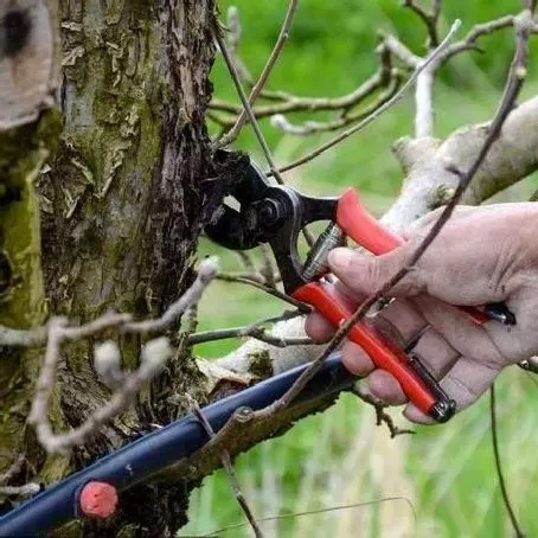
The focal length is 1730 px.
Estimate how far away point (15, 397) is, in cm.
97.1
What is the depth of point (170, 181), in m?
1.040
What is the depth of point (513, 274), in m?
1.136
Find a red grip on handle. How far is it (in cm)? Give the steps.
Location: (378, 236)
Endpoints: (337, 203), (484, 322)
Size in the image = √((484 - 337)² + (322 - 203)²) = 189 px
Actual size ≈ 12.5 cm
Distance = focal length × actual size / size in the image = 1730 × 12.5 / 189 = 114.4 cm
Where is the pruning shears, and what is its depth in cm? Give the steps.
Location: (307, 276)
Endpoints: (234, 172), (454, 402)
Size in the image = √((454 - 234)² + (402 - 172)²) = 318 px
Actual size ≈ 20.9 cm
Distance = focal length × actual size / size in the image = 1730 × 20.9 / 318 = 113.7 cm
